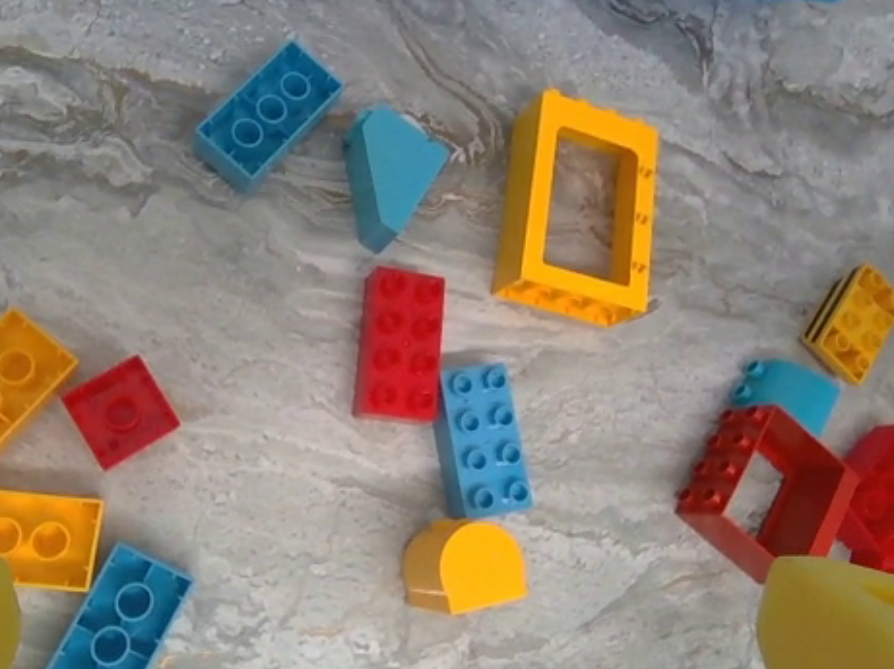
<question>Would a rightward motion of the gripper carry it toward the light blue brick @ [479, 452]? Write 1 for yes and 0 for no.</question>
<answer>1</answer>
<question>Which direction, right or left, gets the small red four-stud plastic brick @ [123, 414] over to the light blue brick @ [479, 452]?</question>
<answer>right</answer>
